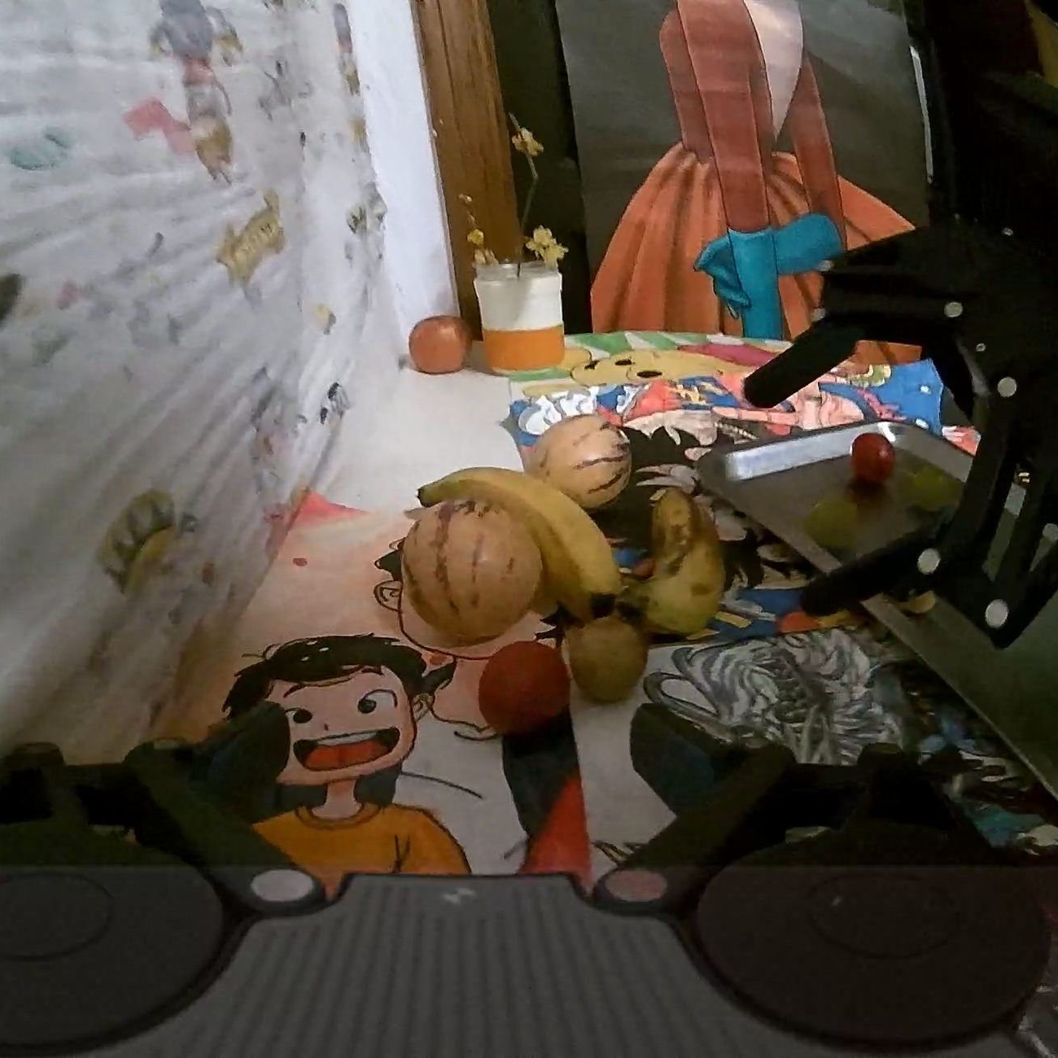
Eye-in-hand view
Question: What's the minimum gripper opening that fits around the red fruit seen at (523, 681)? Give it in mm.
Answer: About 30 mm across.

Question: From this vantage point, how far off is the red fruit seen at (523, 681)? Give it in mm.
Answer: It's 181 mm away.

